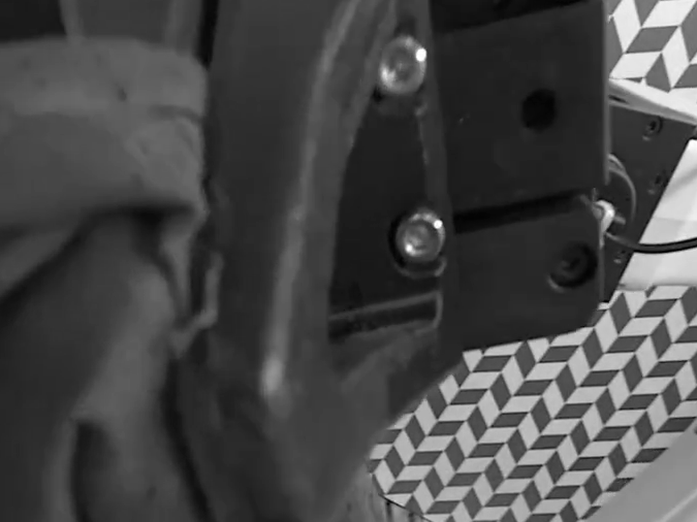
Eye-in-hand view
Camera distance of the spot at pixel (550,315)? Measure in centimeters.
13.0 cm
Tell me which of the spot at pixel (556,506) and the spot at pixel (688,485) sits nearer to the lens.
the spot at pixel (688,485)
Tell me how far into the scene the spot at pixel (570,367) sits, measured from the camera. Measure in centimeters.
67.4 cm
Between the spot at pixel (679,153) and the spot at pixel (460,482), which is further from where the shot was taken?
the spot at pixel (460,482)
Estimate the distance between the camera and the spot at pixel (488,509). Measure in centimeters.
72.2 cm
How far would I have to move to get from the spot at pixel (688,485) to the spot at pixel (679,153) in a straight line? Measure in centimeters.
19.3 cm
